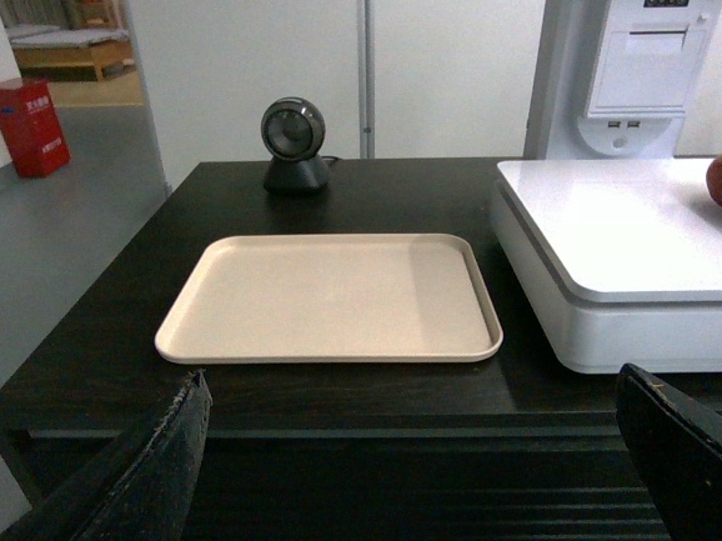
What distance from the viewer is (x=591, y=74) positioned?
1.904 ft

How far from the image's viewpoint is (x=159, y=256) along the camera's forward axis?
0.598 metres

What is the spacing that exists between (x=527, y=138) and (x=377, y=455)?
0.514m

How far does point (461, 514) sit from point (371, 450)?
10.1 centimetres

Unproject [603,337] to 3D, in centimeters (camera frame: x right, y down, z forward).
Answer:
(17.7, 4.9, 36.2)

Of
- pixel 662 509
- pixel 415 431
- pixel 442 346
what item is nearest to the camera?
pixel 662 509

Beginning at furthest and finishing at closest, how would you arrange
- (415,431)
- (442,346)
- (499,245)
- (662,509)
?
1. (499,245)
2. (442,346)
3. (415,431)
4. (662,509)

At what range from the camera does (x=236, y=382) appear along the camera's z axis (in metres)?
0.408

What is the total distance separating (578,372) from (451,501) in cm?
14.7

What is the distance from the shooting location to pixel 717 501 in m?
0.075

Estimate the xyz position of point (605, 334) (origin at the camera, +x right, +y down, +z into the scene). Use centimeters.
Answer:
(17.7, 4.6, 36.1)

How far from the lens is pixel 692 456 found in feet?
0.258

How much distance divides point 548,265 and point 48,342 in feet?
1.474

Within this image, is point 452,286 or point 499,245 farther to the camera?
point 499,245

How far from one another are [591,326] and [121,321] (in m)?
0.417

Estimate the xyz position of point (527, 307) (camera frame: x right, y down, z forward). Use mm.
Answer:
(160, 36, 479)

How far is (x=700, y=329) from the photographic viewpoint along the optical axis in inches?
14.09

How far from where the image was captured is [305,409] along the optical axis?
0.384 meters

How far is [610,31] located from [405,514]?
1.775ft

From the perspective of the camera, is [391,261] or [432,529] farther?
[391,261]

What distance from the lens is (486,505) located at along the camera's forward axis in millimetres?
407

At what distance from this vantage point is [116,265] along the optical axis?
581mm

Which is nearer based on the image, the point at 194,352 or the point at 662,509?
the point at 662,509
